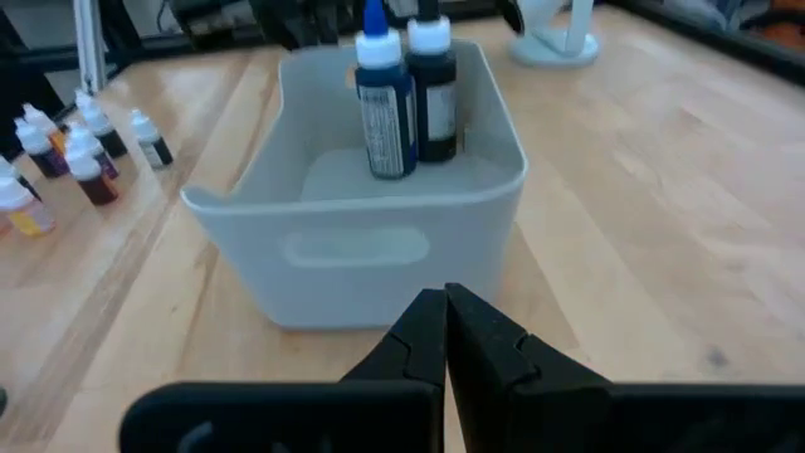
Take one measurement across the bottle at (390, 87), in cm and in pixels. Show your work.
Physical size ≈ 3.4 cm
Opposite edges: (358, 93), (411, 84)
Size in pixels = √((411 - 358)² + (93 - 84)²) = 54 px
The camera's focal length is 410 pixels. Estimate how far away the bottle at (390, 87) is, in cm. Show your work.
Distance from the camera = focal length × physical size / size in pixels = 410 × 3.4 / 54 = 25.8 cm
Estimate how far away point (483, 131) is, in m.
0.27
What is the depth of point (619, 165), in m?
0.29
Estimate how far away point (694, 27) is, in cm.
46.7
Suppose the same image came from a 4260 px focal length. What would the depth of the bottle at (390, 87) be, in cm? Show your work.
Distance from the camera = focal length × physical size / size in pixels = 4260 × 3.4 / 54 = 268.2 cm
